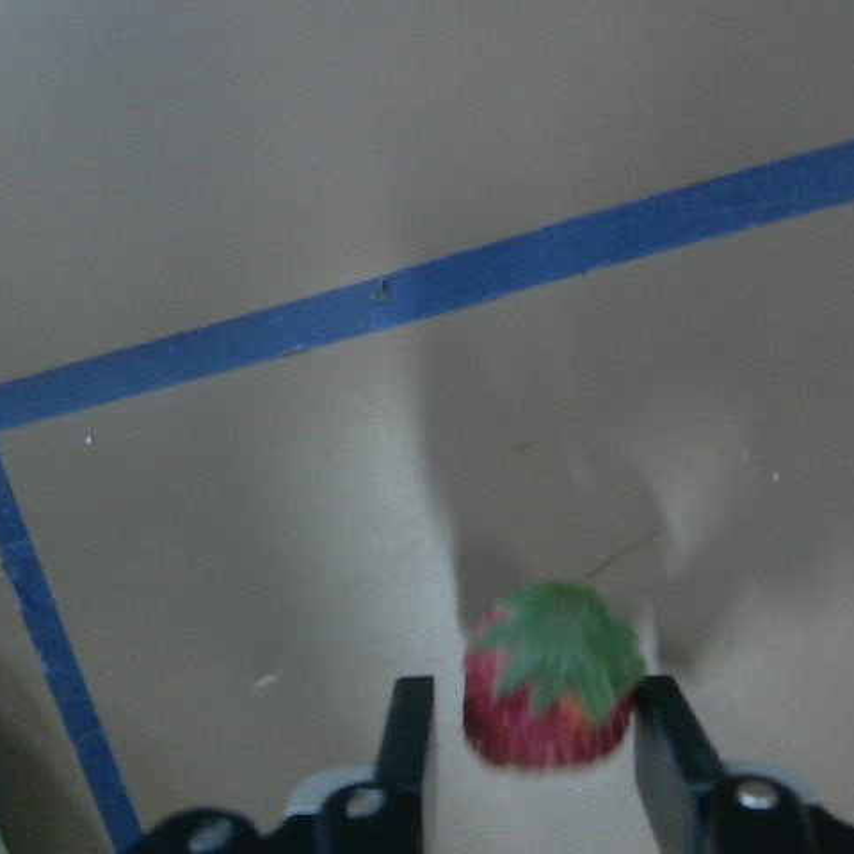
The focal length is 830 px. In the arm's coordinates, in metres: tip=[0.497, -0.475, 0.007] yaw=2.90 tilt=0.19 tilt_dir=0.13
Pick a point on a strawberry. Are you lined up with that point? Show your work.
Strawberry: at (552, 666)
Spot straight below the gripper: (539, 695)
Gap right in the image ≈ 0.005 m
Gap up in the image ≈ 0.022 m
Image right, in the arm's axes = (cos(yaw), sin(yaw)) = (cos(2.90), sin(2.90)) = (-0.971, 0.239)
Image up, in the arm's axes = (-sin(yaw), cos(yaw)) = (-0.239, -0.971)
Move = gap right × image right + gap up × image up = 0.005 × (-0.971, 0.239) + 0.022 × (-0.239, -0.971) = (-0.010, -0.020) m
Target = tip + move = (0.497, -0.475) + (-0.010, -0.020) = (0.487, -0.495) m
Distance to move = √((-0.010)² + (-0.020)²) = 0.022 m
Lined up (within 0.02 m)? 0.022 ≥ 0.02, so no
